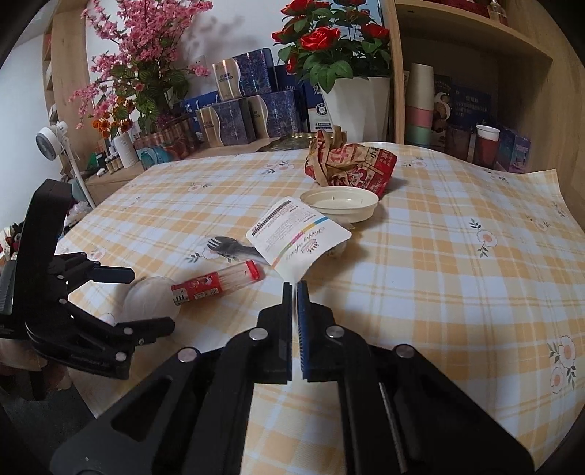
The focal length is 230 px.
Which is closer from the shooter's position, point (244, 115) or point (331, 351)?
point (331, 351)

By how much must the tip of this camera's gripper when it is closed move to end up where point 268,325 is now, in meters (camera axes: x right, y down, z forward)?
(-0.011, -0.001, -0.045)

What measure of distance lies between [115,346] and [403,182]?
0.391 metres

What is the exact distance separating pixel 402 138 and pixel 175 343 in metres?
0.498

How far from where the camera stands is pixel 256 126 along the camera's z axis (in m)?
0.724

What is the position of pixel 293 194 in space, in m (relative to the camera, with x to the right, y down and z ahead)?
(0.001, -0.057, 0.319)

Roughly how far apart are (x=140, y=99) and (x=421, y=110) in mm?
1147

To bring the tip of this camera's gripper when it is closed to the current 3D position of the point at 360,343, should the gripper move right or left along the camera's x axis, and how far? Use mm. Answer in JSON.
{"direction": "right", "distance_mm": 22}

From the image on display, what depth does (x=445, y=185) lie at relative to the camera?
0.295 meters

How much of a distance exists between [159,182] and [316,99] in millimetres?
538

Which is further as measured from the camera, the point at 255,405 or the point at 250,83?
the point at 250,83

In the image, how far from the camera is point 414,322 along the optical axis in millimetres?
143

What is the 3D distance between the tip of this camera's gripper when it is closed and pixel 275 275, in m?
0.076

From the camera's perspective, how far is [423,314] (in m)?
0.147

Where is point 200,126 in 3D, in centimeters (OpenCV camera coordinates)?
(-35.7, -41.3, 74.6)

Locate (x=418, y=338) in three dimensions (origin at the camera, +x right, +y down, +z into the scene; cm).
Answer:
(9.1, 7.6, 13.2)

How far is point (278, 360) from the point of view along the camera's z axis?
0.216 ft

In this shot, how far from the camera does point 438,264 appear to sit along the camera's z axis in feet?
0.597

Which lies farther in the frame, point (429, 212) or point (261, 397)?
point (429, 212)

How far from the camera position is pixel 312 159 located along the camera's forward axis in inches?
12.16

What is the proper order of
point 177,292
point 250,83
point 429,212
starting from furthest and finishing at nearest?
point 250,83 → point 429,212 → point 177,292

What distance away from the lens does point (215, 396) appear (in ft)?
0.146

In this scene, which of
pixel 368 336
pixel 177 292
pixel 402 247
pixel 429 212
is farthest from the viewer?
pixel 429 212

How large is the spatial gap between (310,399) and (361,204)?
0.227 meters

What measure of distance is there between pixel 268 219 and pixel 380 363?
0.198m

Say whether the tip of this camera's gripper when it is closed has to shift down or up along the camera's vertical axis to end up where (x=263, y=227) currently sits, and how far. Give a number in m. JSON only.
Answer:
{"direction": "up", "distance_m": 0.044}

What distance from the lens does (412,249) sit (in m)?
0.204
